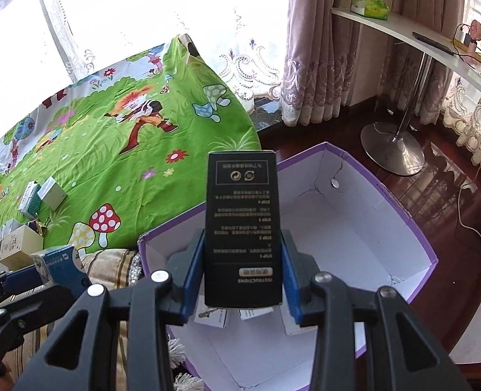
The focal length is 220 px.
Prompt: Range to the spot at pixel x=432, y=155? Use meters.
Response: 1.046

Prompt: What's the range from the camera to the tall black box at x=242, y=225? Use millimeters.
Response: 108

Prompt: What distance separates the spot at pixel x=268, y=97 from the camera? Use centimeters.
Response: 109.6

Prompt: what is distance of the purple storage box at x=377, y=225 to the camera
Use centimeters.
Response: 28.5

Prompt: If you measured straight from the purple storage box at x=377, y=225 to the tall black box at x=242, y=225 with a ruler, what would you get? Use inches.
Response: 10.6

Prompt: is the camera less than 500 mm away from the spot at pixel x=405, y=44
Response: Nope

